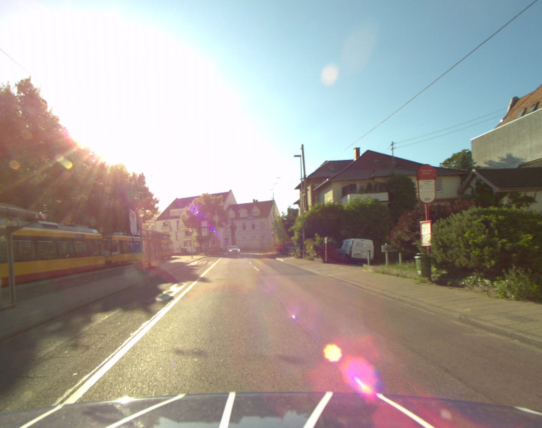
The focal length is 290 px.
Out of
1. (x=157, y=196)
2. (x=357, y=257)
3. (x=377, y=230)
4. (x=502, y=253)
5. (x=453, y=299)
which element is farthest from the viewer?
(x=157, y=196)

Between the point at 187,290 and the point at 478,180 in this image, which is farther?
the point at 478,180

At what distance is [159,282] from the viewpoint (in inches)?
499

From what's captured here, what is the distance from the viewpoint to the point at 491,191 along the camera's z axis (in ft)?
92.0

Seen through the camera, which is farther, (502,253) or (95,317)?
(502,253)

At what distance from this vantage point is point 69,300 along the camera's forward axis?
26.1 ft

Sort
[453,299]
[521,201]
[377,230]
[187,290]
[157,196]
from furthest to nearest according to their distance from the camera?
[157,196] > [521,201] > [377,230] > [187,290] > [453,299]

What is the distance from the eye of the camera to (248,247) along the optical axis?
2629 inches

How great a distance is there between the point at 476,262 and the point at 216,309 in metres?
6.34

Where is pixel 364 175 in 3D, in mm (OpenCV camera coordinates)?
(8922, -3636, 30501)

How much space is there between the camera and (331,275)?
546 inches

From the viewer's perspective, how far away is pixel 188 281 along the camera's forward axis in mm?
12876

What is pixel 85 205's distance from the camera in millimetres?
27819

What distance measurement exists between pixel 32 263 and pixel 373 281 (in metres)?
16.0

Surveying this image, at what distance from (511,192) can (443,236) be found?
24127 millimetres

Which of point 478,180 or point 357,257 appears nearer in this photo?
point 357,257

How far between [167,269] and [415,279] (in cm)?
1505

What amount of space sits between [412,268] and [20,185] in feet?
86.9

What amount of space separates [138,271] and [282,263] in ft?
37.1

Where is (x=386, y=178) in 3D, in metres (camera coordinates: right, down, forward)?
(10.86, -3.22, 30.00)

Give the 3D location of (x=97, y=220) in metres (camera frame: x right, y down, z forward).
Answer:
(-19.72, 0.66, 30.26)

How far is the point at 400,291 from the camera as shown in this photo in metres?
8.95

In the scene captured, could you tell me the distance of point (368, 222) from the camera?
2386 cm
